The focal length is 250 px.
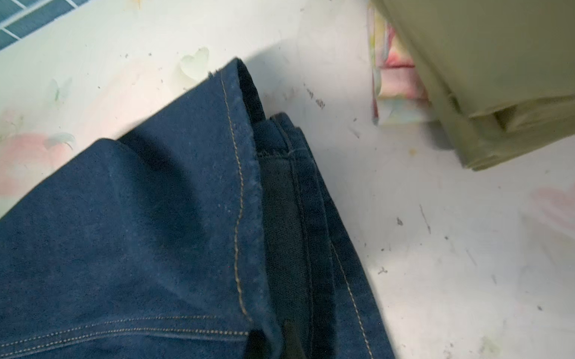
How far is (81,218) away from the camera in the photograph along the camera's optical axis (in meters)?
0.174

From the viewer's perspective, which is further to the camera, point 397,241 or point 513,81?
point 397,241

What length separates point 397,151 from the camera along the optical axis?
18.4 cm

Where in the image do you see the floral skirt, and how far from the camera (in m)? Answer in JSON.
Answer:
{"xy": [393, 83], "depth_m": 0.179}

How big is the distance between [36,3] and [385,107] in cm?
48.6

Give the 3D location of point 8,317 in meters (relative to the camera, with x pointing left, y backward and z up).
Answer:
(0.200, -0.163, -0.092)

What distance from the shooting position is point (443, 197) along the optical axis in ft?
0.561

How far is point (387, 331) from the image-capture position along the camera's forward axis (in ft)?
0.525

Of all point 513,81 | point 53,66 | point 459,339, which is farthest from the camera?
point 53,66

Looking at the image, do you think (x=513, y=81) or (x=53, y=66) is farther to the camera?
(x=53, y=66)

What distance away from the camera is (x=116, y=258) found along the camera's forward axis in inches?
6.13

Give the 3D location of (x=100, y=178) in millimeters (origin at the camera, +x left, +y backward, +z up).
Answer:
(137, -176, 1)

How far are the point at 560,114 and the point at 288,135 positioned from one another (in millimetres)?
149

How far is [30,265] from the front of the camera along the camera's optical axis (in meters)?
0.173

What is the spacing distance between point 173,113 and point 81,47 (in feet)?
0.796

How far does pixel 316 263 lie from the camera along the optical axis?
0.527 feet

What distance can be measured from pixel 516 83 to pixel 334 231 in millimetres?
118

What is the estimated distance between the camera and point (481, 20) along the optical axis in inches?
5.69
